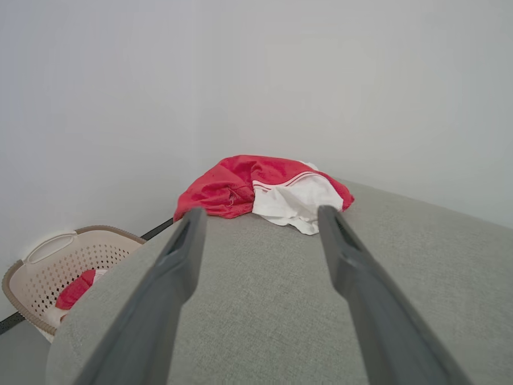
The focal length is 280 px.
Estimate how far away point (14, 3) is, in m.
0.42
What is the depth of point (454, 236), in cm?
37.4
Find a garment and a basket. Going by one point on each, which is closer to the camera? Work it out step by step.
Garment: pixel (265, 191), depth ≈ 41.2 cm
Basket: pixel (65, 265), depth ≈ 60.5 cm
Compare the depths: 41.2 < 60.5
Closer: garment
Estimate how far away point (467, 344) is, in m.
0.24
